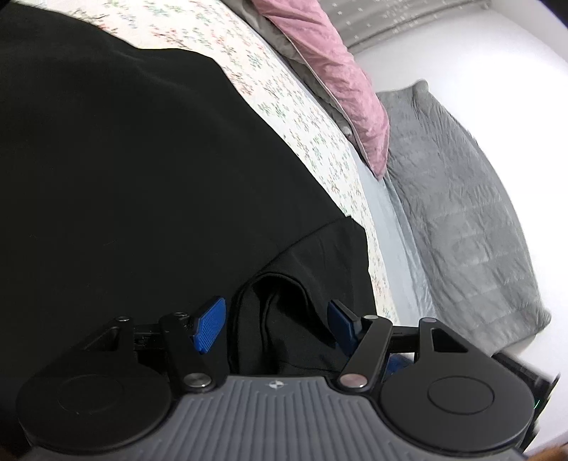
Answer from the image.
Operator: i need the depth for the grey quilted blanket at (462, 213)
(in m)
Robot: ~0.932 m
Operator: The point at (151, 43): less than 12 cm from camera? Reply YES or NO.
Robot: NO
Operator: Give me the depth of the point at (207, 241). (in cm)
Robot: ~16.7 cm
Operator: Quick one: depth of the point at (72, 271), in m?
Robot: ~0.092 m
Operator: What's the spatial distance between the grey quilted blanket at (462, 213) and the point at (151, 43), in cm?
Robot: ~119.9 cm
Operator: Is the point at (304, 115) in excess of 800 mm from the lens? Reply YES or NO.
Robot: NO
